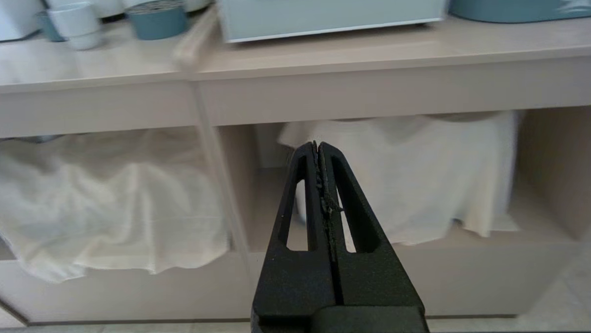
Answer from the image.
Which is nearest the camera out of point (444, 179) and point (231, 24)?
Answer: point (231, 24)
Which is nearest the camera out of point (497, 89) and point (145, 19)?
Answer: point (497, 89)
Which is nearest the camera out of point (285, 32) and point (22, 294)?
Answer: point (285, 32)
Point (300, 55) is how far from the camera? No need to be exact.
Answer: approx. 52 centimetres
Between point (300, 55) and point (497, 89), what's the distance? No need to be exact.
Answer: approx. 32 centimetres
